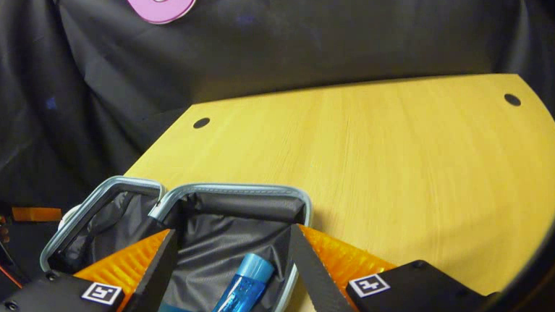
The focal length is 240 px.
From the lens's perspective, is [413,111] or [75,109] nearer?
[413,111]

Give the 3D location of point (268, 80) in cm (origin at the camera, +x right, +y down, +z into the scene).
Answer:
(-1.8, -22.6, 58.9)

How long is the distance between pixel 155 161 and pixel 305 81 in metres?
0.475

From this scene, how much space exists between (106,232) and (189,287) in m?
0.200

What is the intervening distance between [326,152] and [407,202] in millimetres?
180

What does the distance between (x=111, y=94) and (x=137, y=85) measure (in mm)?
130

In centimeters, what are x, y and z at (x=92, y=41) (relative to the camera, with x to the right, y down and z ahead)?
(-62.7, -44.9, 52.3)

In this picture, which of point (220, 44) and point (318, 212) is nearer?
point (318, 212)

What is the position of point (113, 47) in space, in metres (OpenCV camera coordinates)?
(-0.525, -0.403, 0.544)

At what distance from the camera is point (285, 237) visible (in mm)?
296

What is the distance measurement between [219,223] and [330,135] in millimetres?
273

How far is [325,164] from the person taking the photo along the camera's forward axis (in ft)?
1.307

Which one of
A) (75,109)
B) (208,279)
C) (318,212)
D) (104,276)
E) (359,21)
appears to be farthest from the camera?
(75,109)

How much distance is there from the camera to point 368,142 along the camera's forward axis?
407mm

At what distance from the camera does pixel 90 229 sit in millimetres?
325

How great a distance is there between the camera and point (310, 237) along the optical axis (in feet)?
0.451

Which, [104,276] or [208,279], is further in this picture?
[208,279]

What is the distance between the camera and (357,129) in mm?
437

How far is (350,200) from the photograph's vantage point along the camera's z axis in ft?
1.092

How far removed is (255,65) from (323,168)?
14.00 inches

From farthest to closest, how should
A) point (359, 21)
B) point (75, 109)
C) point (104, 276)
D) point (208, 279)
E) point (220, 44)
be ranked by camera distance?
point (75, 109), point (220, 44), point (359, 21), point (208, 279), point (104, 276)

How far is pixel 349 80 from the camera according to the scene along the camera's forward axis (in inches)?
22.03

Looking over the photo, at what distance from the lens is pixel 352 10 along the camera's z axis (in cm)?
42.0
